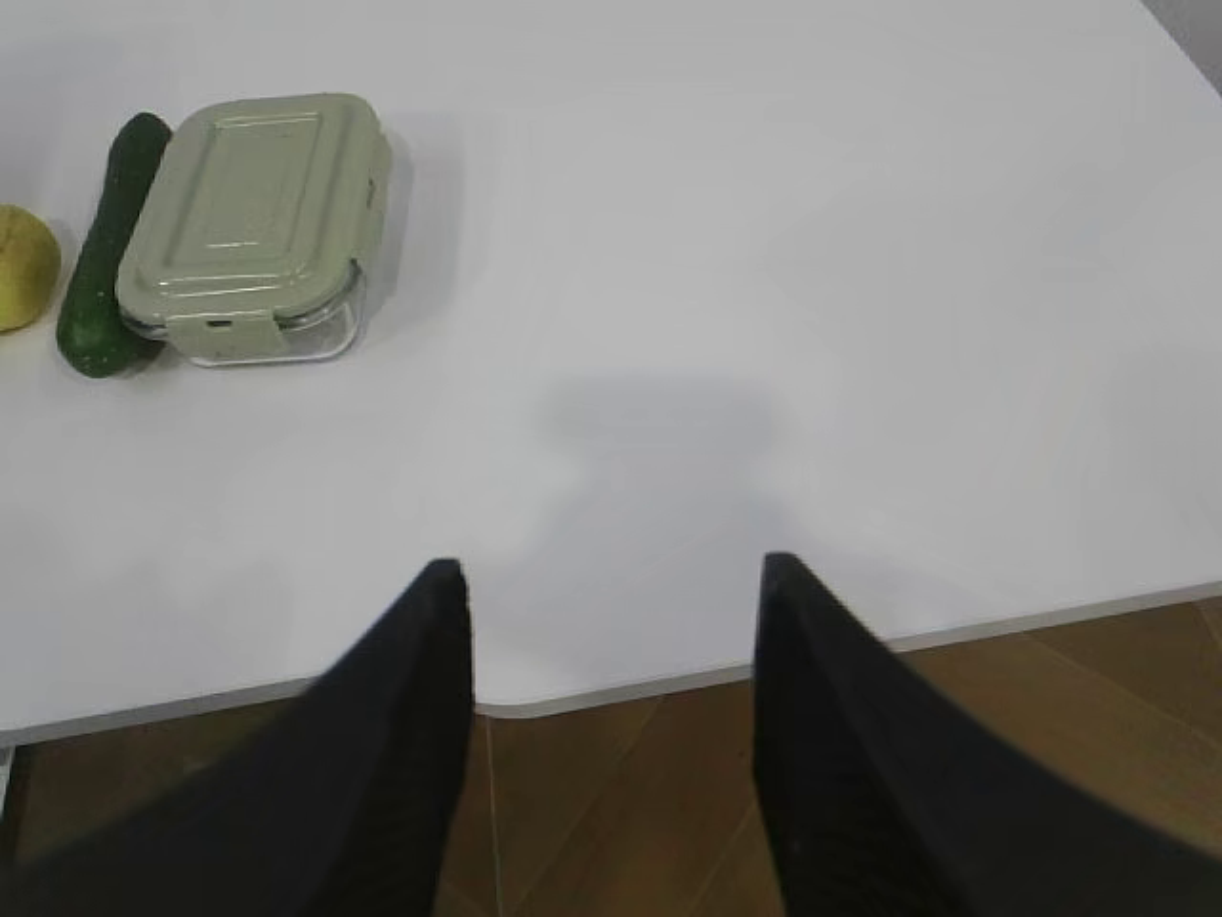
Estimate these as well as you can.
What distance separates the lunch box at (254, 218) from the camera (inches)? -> 16.1 inches
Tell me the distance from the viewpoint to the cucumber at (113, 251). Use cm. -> 43.5 centimetres
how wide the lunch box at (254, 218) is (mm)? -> 109 millimetres
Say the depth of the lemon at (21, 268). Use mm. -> 450 millimetres
